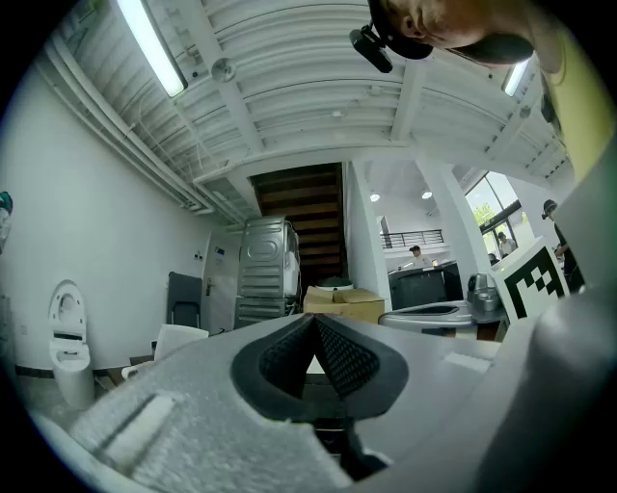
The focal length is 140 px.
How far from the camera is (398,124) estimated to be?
1176mm

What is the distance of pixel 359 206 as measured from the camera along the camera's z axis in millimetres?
1505

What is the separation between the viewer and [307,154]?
4.824 ft

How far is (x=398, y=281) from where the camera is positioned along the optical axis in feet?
3.926

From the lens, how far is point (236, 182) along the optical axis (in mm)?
1782

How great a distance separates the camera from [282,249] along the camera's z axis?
134.5cm

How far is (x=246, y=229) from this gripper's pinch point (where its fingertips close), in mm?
1527

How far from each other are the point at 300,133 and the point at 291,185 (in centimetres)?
69.9

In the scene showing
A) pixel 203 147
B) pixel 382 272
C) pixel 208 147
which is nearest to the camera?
pixel 382 272

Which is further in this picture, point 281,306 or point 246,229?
point 246,229

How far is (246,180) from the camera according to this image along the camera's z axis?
177.1 centimetres

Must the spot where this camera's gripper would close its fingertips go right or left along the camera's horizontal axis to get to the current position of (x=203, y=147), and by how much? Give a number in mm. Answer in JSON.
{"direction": "left", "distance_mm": 1169}

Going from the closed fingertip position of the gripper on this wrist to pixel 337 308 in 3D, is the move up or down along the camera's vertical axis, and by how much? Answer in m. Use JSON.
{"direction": "down", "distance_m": 0.351}

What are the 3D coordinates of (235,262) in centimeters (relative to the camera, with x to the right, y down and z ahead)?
(-180.0, 44.5, 330.4)

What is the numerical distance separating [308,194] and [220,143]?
4.383ft

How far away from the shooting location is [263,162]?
1.525m

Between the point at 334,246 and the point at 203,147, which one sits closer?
the point at 203,147

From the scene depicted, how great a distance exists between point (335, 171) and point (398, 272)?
142.7 cm

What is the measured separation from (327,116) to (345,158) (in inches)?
20.18

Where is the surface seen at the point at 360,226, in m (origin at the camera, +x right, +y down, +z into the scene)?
(0.563, -0.196, 1.579)

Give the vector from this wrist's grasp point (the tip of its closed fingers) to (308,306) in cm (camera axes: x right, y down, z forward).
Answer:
(-1.4, 35.0, 78.3)

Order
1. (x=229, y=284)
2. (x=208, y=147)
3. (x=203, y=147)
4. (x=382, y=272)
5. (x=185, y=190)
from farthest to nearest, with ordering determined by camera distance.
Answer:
(x=229, y=284)
(x=185, y=190)
(x=208, y=147)
(x=203, y=147)
(x=382, y=272)

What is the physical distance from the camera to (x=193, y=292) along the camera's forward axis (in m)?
1.848

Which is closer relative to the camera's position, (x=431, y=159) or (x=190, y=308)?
(x=431, y=159)

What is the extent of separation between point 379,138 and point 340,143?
0.510 m

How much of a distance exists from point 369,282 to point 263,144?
1964 millimetres

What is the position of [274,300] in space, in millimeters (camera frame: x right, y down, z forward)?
(-310, 496, 1202)
